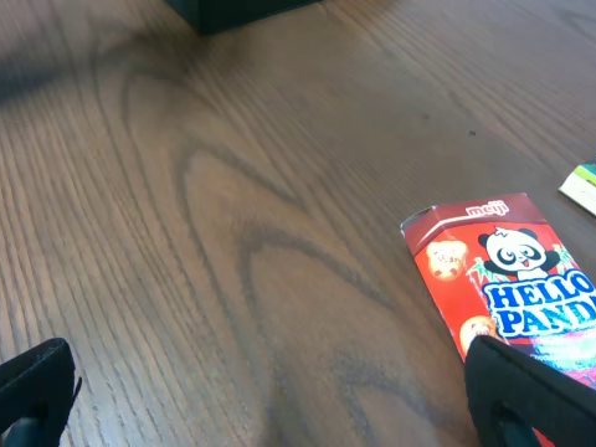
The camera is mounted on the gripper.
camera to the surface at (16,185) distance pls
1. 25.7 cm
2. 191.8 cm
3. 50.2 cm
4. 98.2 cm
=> 1
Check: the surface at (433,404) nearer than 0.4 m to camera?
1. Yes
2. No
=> 1
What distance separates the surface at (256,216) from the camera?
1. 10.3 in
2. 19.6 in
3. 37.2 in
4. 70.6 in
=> 1
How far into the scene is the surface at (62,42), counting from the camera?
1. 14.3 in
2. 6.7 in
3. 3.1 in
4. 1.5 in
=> 1
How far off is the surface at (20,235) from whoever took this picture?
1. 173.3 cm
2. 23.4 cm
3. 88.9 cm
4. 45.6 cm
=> 2
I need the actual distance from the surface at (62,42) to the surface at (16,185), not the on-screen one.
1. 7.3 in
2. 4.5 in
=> 1
